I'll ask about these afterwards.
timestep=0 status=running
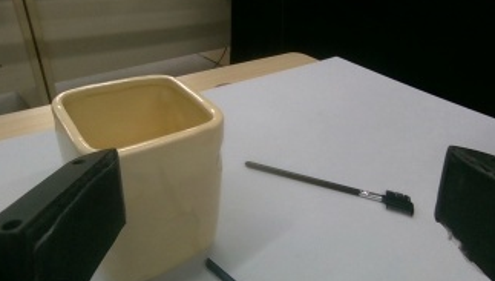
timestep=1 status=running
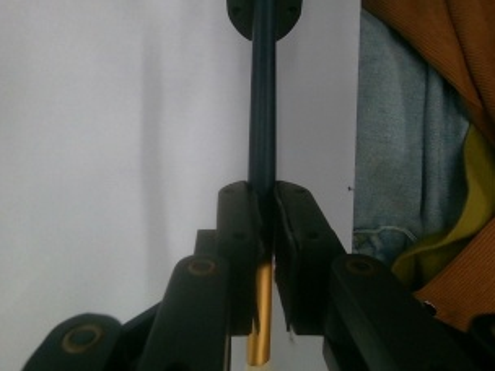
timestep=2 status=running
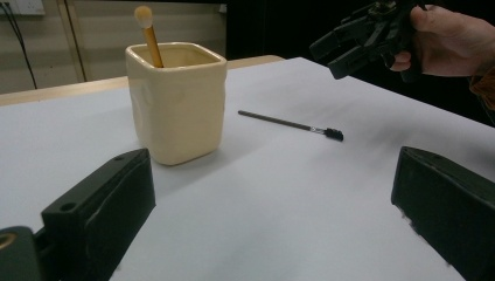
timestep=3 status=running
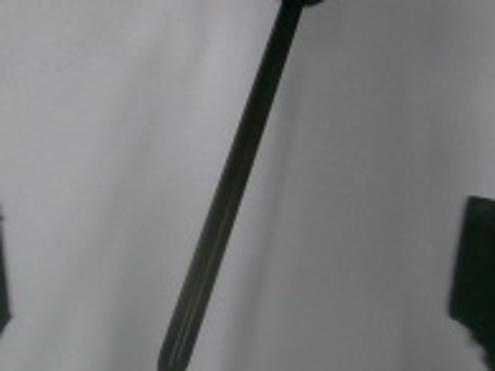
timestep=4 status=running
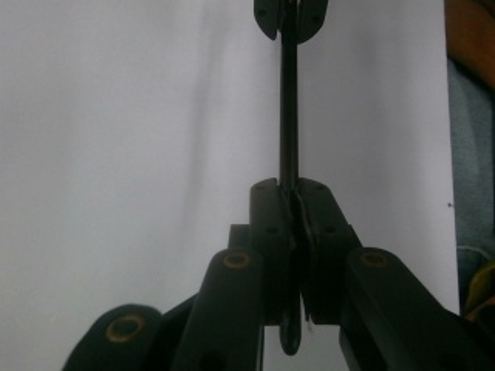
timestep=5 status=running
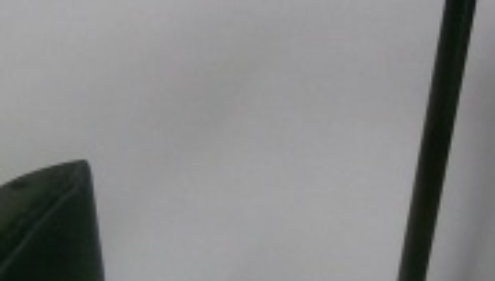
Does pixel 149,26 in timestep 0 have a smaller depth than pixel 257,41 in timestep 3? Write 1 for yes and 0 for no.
0
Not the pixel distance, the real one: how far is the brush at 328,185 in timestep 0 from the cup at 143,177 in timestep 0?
199 millimeters
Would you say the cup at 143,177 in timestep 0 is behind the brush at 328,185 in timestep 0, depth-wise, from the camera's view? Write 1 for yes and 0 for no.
0
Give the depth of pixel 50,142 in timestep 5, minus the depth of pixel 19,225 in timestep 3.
98 millimeters
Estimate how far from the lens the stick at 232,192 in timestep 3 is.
121 millimeters
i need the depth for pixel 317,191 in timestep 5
256 millimeters
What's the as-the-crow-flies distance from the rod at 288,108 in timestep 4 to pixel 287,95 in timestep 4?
4 millimeters
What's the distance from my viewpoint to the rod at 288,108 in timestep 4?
96 millimeters
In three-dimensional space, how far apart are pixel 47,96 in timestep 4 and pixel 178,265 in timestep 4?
101 millimeters
